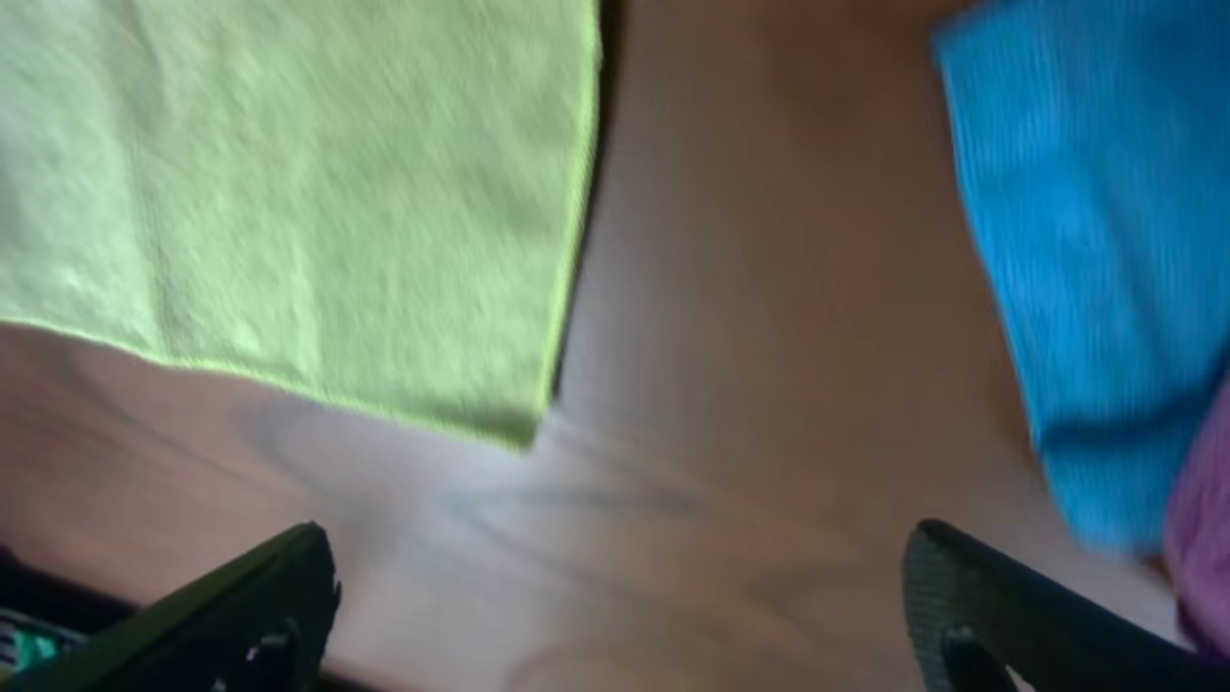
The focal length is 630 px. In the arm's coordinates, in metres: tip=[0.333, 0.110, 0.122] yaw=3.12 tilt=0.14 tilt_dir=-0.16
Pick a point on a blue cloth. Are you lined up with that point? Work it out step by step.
Blue cloth: at (1086, 79)
Spot straight below the gripper: (664, 291)
Error right in the picture ≈ 0.111 m
Error up in the picture ≈ 0.069 m
Picture right, in the arm's axes = (cos(yaw), sin(yaw)) = (cos(3.12), sin(3.12)) = (-1.000, 0.022)
Picture up, in the arm's axes = (-sin(yaw), cos(yaw)) = (-0.022, -1.000)
Move = error right × picture right + error up × picture up = 0.111 × (-1.000, 0.022) + 0.069 × (-0.022, -1.000) = (-0.113, -0.067) m
New position = tip + move = (0.333, 0.110) + (-0.113, -0.067) = (0.220, 0.043) m
Length of the move = √((-0.113)² + (-0.067)²) = 0.131 m
Lined up (within 0.02 m)? 0.131 ≥ 0.02, so no
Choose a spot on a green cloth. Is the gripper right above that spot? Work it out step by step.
Green cloth: at (296, 164)
Spot straight below the gripper: (664, 291)
Error right in the picture ≈ -0.129 m
Error up in the picture ≈ 0.041 m
Picture right, in the arm's axes = (cos(yaw), sin(yaw)) = (cos(3.12), sin(3.12)) = (-1.000, 0.022)
Picture up, in the arm's axes = (-sin(yaw), cos(yaw)) = (-0.022, -1.000)
Move = error right × picture right + error up × picture up = -0.129 × (-1.000, 0.022) + 0.041 × (-0.022, -1.000) = (0.128, -0.044) m
New position = tip + move = (0.333, 0.110) + (0.128, -0.044) = (0.461, 0.066) m
Length of the move = √(0.128² + (-0.044)²) = 0.135 m
Lined up (within 0.02 m)? 0.135 ≥ 0.02, so no
